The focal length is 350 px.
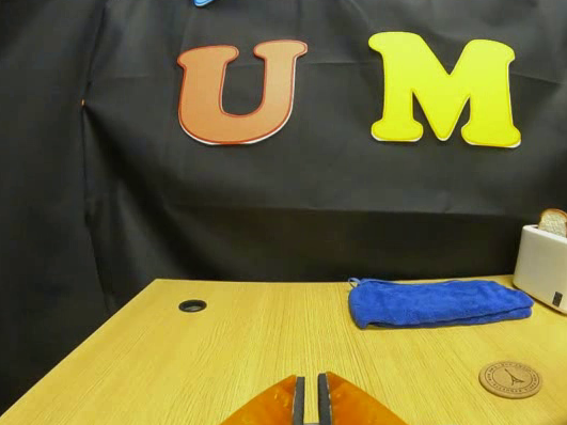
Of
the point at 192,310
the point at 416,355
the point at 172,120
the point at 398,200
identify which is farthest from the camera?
the point at 172,120

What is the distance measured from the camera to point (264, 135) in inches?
27.76

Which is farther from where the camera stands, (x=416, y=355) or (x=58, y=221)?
(x=58, y=221)

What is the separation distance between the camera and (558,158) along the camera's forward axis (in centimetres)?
58.2

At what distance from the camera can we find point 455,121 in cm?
63.2

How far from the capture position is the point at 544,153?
58.9 centimetres

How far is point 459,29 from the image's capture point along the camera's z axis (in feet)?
1.975

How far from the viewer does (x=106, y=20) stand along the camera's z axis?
0.708 meters

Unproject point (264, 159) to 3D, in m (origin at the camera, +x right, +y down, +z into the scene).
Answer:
(-0.041, -0.126, 0.707)

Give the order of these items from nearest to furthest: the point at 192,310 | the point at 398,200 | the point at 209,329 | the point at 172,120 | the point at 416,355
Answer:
the point at 416,355 < the point at 209,329 < the point at 192,310 < the point at 398,200 < the point at 172,120

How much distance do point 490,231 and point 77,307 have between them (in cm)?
99.2

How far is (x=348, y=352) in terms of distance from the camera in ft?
1.414

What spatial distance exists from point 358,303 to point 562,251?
40.0 cm

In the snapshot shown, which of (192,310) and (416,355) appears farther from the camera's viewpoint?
(192,310)

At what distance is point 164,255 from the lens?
2.522 feet

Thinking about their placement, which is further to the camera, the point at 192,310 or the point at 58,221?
the point at 58,221

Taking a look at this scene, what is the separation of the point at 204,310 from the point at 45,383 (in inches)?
12.80

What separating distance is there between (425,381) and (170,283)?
22.19 inches

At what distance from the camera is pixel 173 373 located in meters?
0.378

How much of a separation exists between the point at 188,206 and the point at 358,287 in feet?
1.342

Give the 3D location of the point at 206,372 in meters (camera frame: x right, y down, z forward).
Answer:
(-0.103, 0.229, 0.386)

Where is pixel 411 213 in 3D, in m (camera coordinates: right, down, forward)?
(0.261, -0.001, 0.663)

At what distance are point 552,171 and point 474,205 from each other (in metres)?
0.228
